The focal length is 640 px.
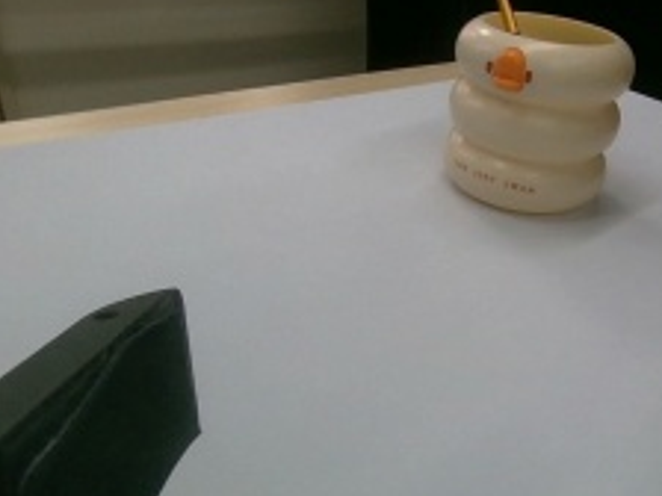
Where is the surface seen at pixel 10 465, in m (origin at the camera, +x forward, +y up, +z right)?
(0.060, -0.019, -0.027)

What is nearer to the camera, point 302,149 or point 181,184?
point 181,184

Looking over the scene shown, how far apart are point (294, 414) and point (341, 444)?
2.2cm

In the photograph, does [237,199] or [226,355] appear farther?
[237,199]

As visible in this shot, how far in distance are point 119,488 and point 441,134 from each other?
1.410 ft

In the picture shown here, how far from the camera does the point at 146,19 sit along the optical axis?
5.125 ft

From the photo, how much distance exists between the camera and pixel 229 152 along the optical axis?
1.405 feet

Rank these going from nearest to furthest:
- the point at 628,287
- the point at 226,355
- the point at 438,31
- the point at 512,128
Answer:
the point at 226,355, the point at 628,287, the point at 512,128, the point at 438,31

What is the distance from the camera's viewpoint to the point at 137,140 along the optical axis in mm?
435

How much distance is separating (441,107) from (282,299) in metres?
0.298

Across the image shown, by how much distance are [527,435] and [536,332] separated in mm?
63

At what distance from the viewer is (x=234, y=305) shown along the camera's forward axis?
0.940 feet

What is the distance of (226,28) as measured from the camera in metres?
1.677

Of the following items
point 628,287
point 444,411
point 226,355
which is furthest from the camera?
point 628,287

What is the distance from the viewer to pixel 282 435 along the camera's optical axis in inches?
8.76

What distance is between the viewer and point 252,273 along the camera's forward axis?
30.8cm

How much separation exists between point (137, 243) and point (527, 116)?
21.0 centimetres

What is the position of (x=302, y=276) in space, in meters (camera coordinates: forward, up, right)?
(0.308, -0.013, -0.012)

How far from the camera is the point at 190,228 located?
0.342m

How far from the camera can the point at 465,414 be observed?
0.230 m

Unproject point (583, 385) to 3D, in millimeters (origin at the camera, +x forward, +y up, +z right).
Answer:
(244, -55, 101)

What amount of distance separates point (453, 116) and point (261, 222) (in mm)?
128

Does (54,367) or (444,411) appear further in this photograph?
(444,411)
